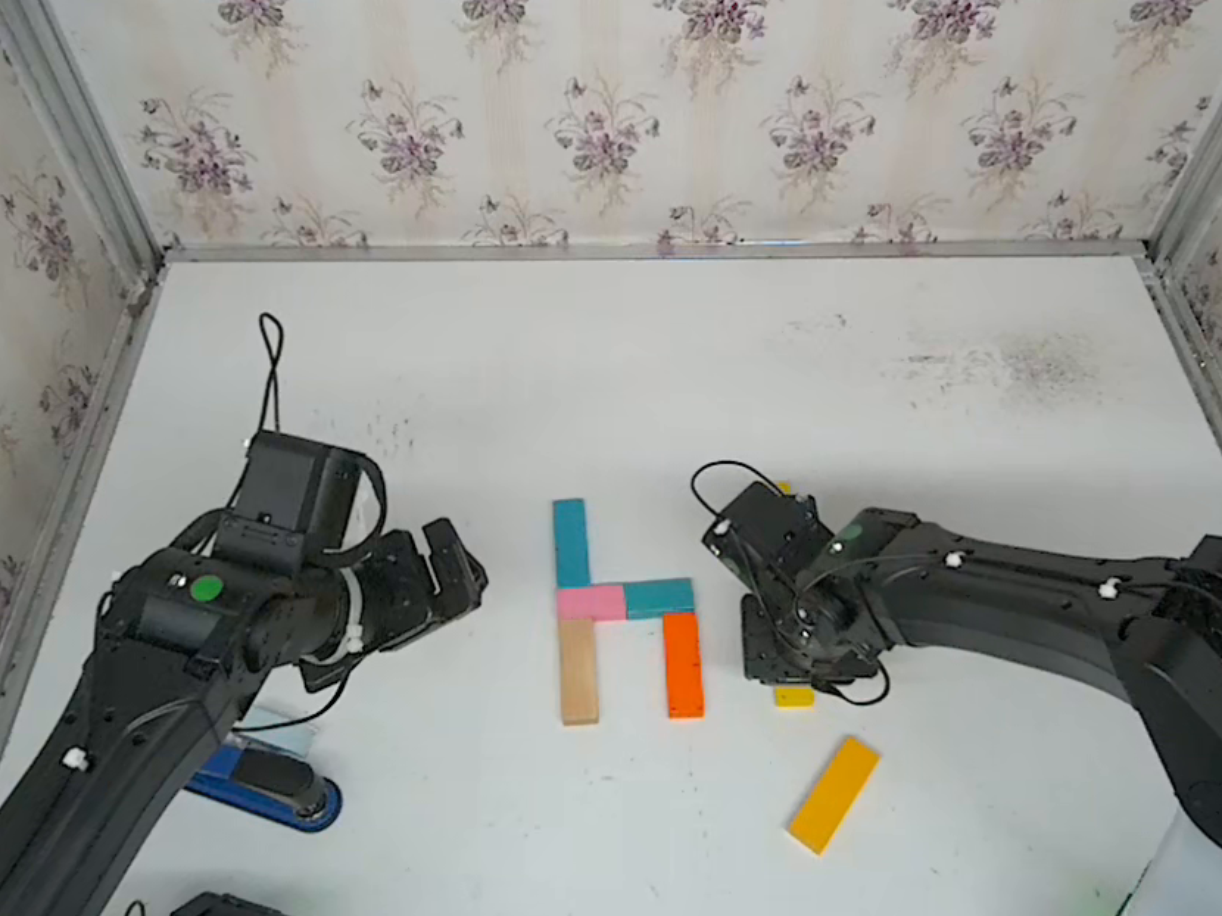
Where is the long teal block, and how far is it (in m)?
(573, 569), 0.969 m
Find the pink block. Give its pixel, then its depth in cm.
(597, 603), 94.2 cm
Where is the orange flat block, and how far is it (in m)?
(685, 698), 0.891 m
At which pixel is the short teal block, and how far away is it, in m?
(647, 600), 0.942 m
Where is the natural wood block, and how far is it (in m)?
(577, 651), 0.916 m
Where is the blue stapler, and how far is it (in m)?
(280, 790), 0.804 m
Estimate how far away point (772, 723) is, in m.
0.888
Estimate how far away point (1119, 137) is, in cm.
117.1
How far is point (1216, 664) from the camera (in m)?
0.475
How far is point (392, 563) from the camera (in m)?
0.695
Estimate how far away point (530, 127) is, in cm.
115.0
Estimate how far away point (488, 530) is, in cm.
100.1
